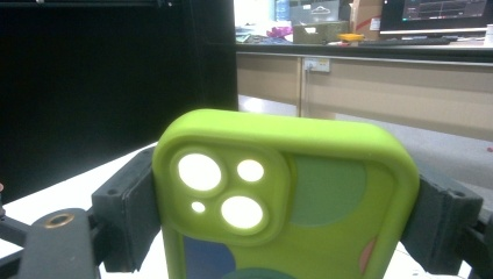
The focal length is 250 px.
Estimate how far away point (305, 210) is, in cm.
7.8
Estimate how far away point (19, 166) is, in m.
0.89
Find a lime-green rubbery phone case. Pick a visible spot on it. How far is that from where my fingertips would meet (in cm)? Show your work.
Where the fingertips would meet: at (266, 154), depth ≈ 11.2 cm
Lime-green rubbery phone case: at (286, 191), depth ≈ 7.4 cm
Ahead = object depth − fingertip depth = 7.4 − 11.2 = -3.8 cm
Right of the fingertips ≈ 0.3 cm
Down from the fingertips ≈ 0.9 cm
Total distance = √(ahead² + right² + down²) = √((-3.8)² + 0.3² + 0.9²) = 3.9 cm
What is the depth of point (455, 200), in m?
0.06
